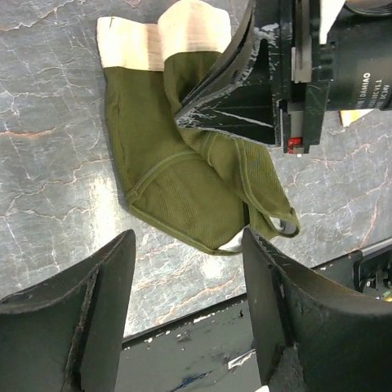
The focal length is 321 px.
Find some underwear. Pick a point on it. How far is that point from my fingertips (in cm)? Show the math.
Where the fingertips would meet: pixel (188, 237), depth ≈ 14.9 cm
Underwear: pixel (162, 175), depth ≈ 29.3 cm
Forward = object depth − fingertip depth = 29.3 − 14.9 = 14.4 cm
Right of the fingertips ≈ -2.4 cm
Down from the fingertips ≈ -3.8 cm
Distance = √(forward² + right² + down²) = √(14.4² + (-2.4)² + (-3.8)²) = 15.1 cm
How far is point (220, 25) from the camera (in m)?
0.251
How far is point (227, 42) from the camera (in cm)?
25.5
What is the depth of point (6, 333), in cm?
4.7
